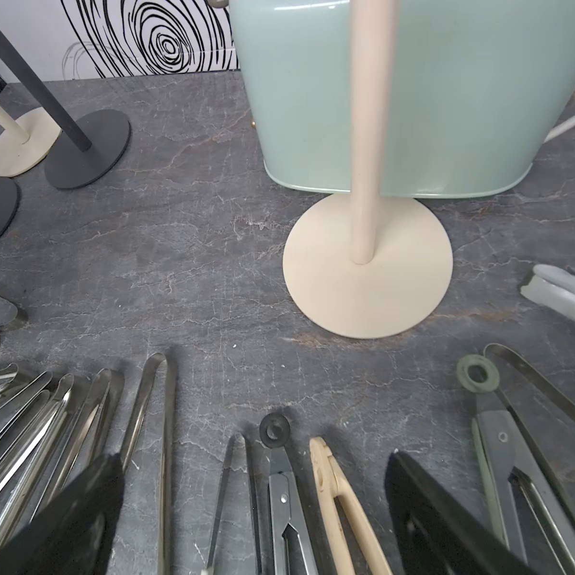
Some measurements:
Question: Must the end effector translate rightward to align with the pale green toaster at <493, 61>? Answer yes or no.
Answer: Yes

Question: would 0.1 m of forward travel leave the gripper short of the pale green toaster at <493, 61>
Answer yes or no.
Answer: Yes

